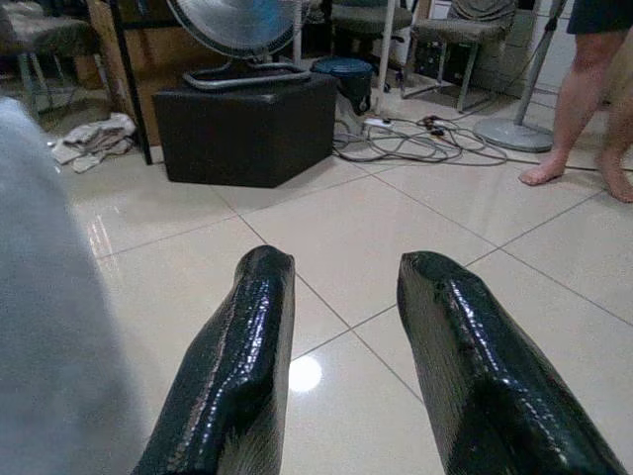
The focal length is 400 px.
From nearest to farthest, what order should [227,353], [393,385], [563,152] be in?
1. [227,353]
2. [393,385]
3. [563,152]

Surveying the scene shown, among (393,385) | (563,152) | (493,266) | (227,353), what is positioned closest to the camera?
(227,353)

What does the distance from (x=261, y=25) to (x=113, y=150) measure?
697mm

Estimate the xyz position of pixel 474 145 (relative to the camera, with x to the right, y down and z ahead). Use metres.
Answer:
(0.628, -0.349, 1.597)

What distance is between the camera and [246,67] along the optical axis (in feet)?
4.345

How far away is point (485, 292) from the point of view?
0.073 meters

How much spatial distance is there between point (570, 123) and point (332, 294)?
3.291 ft

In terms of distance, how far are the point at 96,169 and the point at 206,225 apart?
1.794 feet

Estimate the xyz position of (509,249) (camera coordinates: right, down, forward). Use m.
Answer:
(0.499, 0.042, 1.035)

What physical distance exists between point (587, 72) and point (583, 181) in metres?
0.362

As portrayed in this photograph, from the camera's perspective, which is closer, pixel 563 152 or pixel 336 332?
pixel 336 332

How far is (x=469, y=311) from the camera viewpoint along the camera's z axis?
2.66 inches

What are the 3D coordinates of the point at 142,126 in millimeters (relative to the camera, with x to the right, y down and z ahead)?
(-575, -356, 1330)

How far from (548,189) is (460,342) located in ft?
4.803

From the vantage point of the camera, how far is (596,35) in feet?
3.744

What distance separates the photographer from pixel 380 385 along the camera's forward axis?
2.380 feet

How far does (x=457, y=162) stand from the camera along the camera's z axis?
1.464 metres

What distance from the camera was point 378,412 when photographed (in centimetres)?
68.3

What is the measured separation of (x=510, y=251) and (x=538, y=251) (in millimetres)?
74

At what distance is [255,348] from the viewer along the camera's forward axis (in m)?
0.061

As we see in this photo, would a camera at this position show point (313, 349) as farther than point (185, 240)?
No

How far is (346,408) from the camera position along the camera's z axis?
2.252 ft

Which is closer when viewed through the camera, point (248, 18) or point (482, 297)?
point (482, 297)
